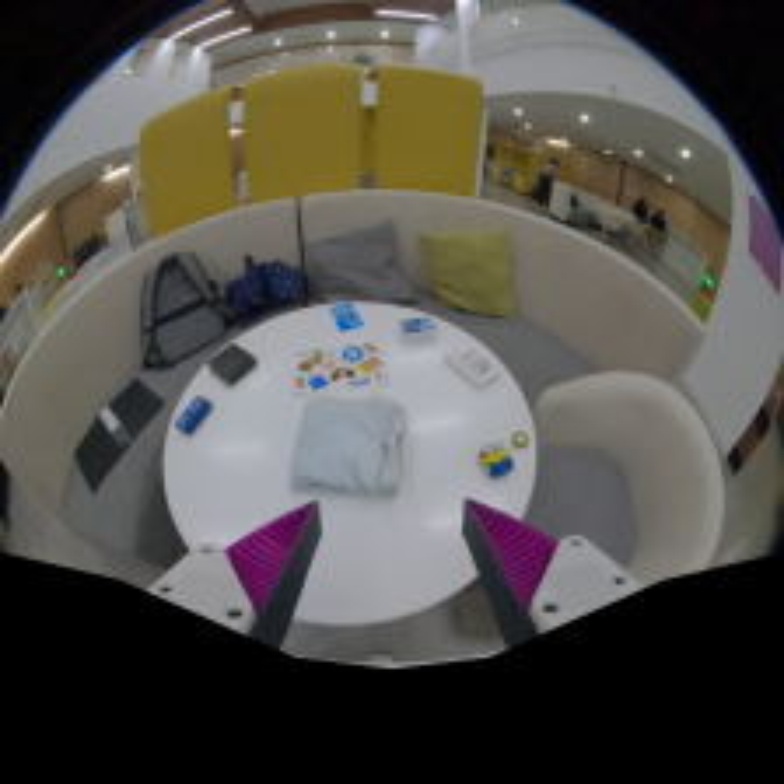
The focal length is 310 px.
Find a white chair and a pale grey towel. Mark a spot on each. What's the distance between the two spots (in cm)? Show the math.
White chair: pixel (631, 456), depth ≈ 70.0 cm
Pale grey towel: pixel (348, 439), depth ≈ 55.4 cm
Offset across the image ≈ 81.8 cm
Depth offset = 70.0 - 55.4 = 14.6 cm
Straight-line distance = √(offset across the image² + depth offset²) = √(81.8² + 14.6²) = 83.1 cm
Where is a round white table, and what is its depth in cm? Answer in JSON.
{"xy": [397, 544], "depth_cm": 44.6}
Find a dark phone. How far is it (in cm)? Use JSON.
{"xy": [232, 362], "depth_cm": 67.9}
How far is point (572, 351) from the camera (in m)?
1.187
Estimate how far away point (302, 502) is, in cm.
48.6
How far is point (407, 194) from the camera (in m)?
1.199
